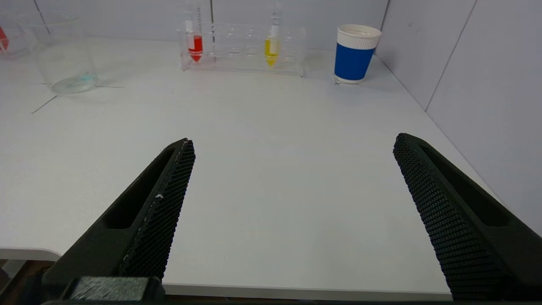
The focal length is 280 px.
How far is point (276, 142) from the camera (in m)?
0.363
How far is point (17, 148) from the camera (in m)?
0.325
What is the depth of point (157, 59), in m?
0.569
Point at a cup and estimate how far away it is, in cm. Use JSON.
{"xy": [358, 37], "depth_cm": 46.1}
